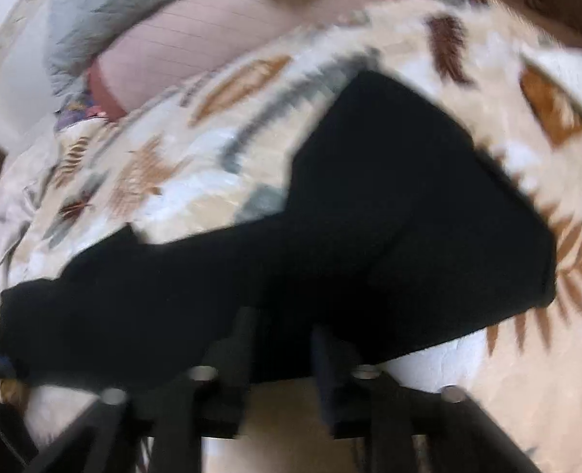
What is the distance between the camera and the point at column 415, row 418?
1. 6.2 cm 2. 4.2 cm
1

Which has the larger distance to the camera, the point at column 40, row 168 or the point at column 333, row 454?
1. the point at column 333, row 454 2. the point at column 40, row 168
2

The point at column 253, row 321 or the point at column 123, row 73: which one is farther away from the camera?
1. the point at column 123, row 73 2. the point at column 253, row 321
1

